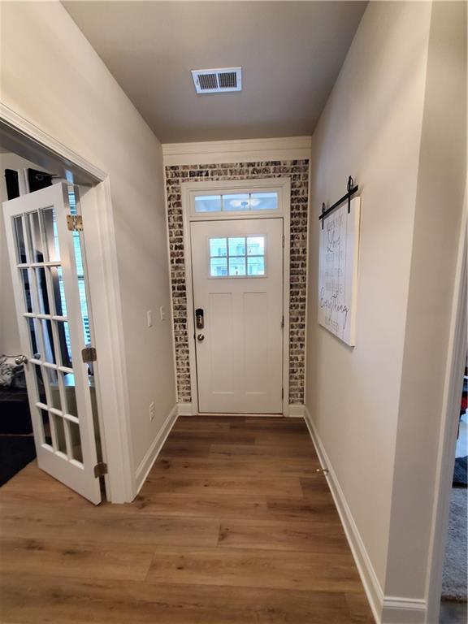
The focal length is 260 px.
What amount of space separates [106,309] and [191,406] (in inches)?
64.6

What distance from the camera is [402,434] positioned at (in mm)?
1001

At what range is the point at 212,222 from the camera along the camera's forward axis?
254 centimetres

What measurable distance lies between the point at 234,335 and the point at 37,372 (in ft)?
5.41

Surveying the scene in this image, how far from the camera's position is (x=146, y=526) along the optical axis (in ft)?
5.17

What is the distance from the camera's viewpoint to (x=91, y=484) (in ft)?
5.65

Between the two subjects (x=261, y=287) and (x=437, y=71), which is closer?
(x=437, y=71)

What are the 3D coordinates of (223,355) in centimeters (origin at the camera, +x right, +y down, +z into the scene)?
(-11, 45, 272)

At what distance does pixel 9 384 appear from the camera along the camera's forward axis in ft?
8.25

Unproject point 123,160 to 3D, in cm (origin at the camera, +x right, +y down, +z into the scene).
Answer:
(-73, -100, 172)

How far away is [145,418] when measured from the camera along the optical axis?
2027 mm

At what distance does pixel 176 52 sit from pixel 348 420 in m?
2.28

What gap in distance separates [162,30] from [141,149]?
801 millimetres

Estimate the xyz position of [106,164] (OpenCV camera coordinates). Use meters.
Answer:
(-0.74, -0.86, 1.52)

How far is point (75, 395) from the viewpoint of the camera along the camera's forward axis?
1751 mm

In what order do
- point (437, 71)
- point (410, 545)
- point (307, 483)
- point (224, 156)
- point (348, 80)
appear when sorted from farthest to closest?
point (224, 156) > point (307, 483) > point (348, 80) > point (410, 545) > point (437, 71)

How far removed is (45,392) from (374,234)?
2362mm

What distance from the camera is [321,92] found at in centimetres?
179

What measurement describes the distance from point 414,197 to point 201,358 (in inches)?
89.2

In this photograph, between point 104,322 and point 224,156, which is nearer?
point 104,322

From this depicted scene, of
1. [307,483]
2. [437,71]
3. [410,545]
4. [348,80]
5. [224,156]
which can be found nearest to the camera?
[437,71]

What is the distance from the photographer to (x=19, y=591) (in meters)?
1.26

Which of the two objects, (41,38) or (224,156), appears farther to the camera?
(224,156)
